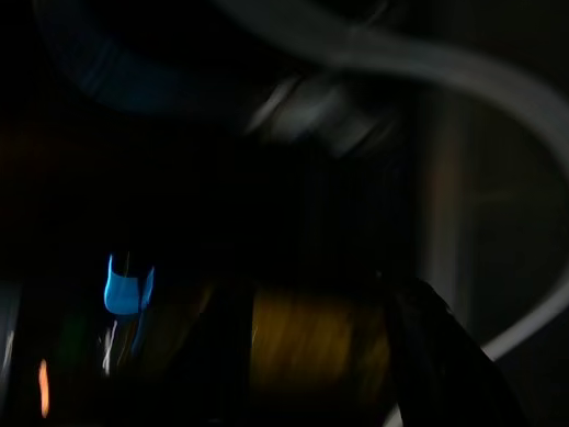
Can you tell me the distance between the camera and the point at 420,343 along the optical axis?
0.270 ft

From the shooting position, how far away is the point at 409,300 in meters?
0.093

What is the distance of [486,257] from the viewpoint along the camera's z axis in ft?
1.143

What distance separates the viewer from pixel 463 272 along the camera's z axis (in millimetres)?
350

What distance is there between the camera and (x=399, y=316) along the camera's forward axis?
0.299 feet

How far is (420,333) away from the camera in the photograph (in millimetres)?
84
